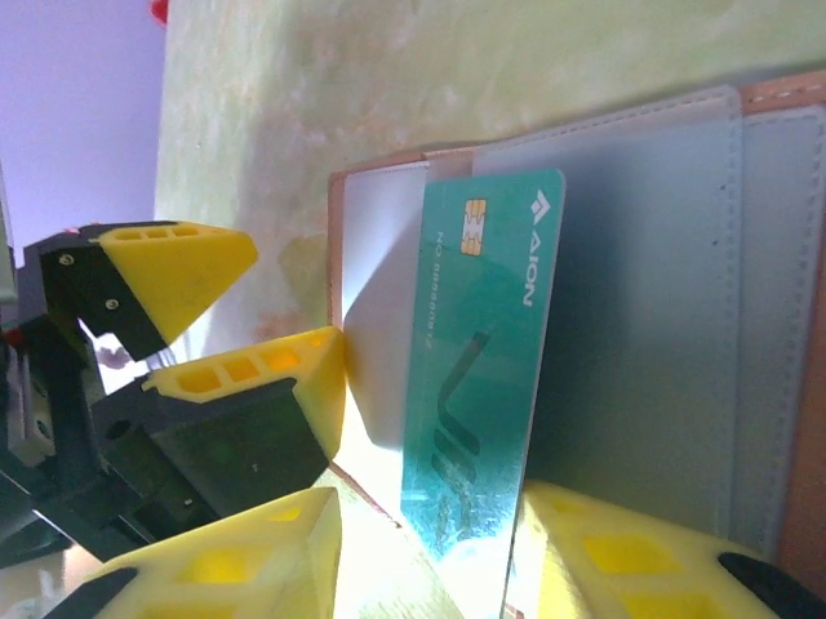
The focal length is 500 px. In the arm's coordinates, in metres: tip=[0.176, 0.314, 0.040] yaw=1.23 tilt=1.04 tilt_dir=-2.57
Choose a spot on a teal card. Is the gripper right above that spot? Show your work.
Teal card: at (488, 244)
Spot straight below the gripper: (478, 495)
Offset right in the image: about 0.008 m
Offset up in the image: about 0.049 m
Image right, in the arm's axes = (cos(yaw), sin(yaw)) = (cos(1.23), sin(1.23)) = (0.334, 0.942)
Image up, in the arm's axes = (-sin(yaw), cos(yaw)) = (-0.942, 0.334)
Move = offset right * image right + offset up * image up = 0.008 * (0.334, 0.942) + 0.049 * (-0.942, 0.334) = (-0.043, 0.024) m
Goal = tip + move = (0.176, 0.314) + (-0.043, 0.024) = (0.133, 0.338) m
Distance to move = sqrt((-0.043)^2 + 0.024^2) = 0.049 m
Lined up (within 0.02 m)? 0.049 >= 0.02, so no
